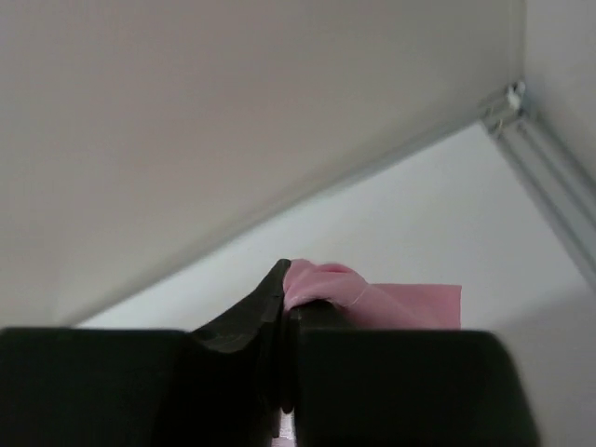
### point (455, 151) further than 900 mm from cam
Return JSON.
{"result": false}

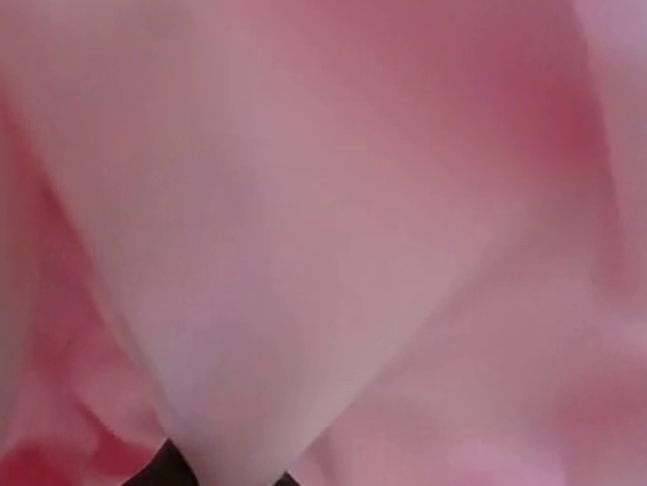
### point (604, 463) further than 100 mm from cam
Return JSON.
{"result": true}

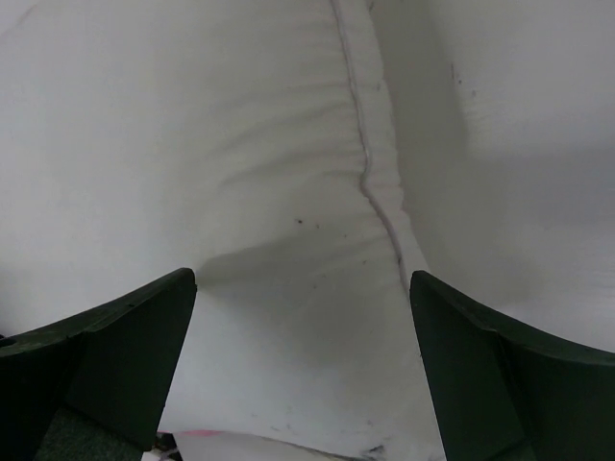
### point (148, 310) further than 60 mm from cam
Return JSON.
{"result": true}

